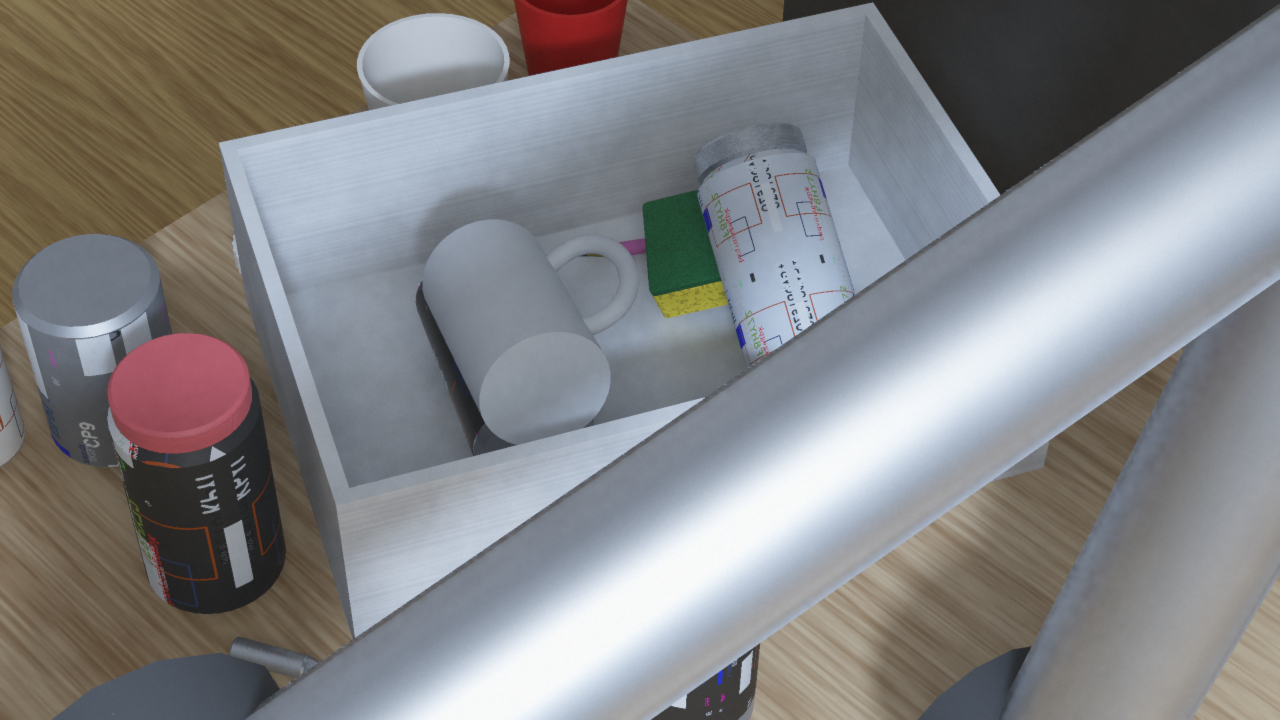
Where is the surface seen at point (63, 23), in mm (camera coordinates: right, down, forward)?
(-692, -404, 2613)

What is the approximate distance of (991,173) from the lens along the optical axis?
64.10 inches

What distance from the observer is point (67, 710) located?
59.7cm

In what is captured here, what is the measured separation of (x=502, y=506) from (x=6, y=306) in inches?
55.16

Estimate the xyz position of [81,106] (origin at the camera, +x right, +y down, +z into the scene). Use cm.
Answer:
(-64.5, -29.3, 251.3)

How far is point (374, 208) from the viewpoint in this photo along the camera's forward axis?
1.224 metres

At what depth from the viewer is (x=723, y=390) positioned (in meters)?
0.616

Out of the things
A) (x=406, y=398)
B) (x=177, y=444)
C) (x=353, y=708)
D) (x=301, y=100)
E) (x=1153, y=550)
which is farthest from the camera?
(x=301, y=100)

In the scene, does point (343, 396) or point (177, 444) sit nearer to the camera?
point (177, 444)

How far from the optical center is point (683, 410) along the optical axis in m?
1.040

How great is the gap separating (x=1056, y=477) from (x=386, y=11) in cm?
163.3

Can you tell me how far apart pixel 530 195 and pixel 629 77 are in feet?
0.309

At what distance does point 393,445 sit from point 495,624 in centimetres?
59.7

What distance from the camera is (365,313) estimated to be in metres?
1.241

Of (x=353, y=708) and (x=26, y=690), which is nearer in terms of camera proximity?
(x=353, y=708)

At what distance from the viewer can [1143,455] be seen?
0.770 meters

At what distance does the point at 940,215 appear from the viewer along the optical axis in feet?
3.962
